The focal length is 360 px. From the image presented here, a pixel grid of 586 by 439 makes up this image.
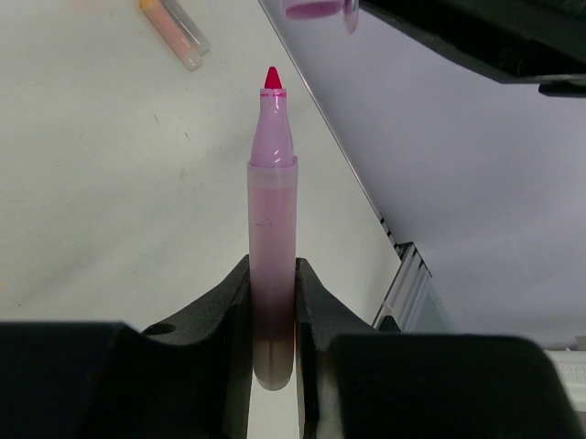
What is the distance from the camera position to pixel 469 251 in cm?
66.6

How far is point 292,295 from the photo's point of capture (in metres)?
0.10

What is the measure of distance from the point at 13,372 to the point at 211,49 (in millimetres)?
487

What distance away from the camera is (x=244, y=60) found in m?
0.49

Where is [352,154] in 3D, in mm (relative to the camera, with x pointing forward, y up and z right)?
(676, 128, 114)

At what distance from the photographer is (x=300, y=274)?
11.9 centimetres

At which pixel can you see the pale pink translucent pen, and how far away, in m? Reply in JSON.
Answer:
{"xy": [272, 238], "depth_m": 0.104}

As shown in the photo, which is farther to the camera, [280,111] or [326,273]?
[326,273]

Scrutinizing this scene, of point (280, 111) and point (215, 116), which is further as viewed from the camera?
point (215, 116)

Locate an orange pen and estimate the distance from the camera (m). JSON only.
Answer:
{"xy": [174, 33], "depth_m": 0.399}

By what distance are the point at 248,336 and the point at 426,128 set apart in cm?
59.1

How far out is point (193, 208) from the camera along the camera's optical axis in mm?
377

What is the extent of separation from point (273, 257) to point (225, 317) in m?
0.03

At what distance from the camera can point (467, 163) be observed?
1.916 feet

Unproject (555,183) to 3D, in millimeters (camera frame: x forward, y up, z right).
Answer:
(537, 58, 399)

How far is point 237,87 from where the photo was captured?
0.47m

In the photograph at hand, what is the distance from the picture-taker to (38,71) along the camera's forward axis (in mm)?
301

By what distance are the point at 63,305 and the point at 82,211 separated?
77mm

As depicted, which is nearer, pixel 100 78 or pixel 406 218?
pixel 100 78
